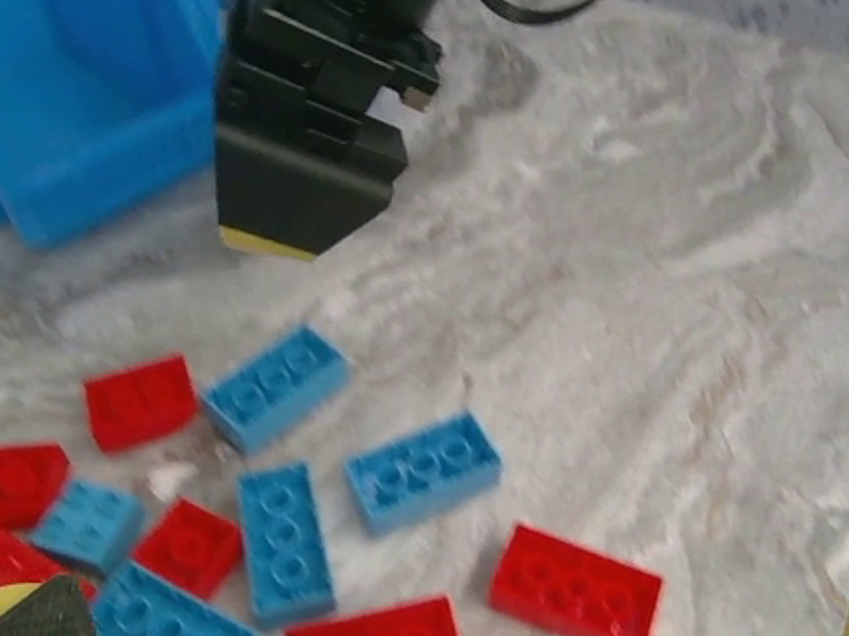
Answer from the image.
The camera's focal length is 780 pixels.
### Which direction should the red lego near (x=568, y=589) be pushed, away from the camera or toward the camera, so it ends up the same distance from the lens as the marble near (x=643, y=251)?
Away from the camera.

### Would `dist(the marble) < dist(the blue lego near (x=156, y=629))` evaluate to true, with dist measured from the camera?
No.

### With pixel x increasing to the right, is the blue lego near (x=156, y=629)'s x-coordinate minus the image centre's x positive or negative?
Negative.

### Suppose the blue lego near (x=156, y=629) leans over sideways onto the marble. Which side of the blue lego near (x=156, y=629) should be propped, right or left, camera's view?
Right.

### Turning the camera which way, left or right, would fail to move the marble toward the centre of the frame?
Left.

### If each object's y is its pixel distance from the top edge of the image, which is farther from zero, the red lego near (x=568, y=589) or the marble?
The red lego.

